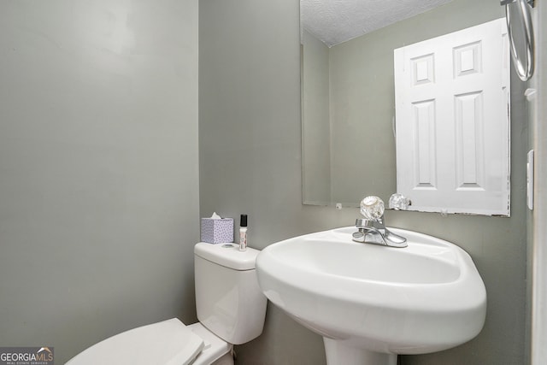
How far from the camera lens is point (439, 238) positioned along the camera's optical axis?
74 cm

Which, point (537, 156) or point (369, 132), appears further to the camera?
point (369, 132)

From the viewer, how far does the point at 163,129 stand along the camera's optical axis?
4.59 feet

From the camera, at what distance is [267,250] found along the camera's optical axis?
0.69 meters

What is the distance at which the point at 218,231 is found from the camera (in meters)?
1.25

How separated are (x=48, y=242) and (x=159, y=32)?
44.1 inches

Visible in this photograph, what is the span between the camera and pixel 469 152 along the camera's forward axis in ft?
2.30

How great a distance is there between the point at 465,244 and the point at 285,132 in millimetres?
725

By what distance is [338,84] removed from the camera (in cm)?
97

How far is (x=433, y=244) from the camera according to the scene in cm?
71

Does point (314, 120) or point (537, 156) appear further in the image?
point (314, 120)

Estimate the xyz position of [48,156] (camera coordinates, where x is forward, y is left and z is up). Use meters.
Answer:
(1.08, 0.92, 0.11)

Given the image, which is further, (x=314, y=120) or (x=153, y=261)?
(x=153, y=261)

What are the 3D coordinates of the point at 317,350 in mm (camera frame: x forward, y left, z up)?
(983, -164, -627)

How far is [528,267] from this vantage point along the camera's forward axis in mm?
590

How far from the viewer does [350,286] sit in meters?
0.45

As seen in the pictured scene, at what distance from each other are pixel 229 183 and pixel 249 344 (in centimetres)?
78

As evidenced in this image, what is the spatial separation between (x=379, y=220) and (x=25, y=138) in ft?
4.40

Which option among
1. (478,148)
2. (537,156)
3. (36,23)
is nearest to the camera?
(537,156)

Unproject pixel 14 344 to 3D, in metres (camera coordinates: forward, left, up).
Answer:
(1.01, 0.99, -0.62)

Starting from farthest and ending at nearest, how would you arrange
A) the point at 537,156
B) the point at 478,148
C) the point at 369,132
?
the point at 369,132 > the point at 478,148 > the point at 537,156

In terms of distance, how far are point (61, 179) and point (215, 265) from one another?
2.44 feet

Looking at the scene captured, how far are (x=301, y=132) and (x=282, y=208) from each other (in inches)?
13.0
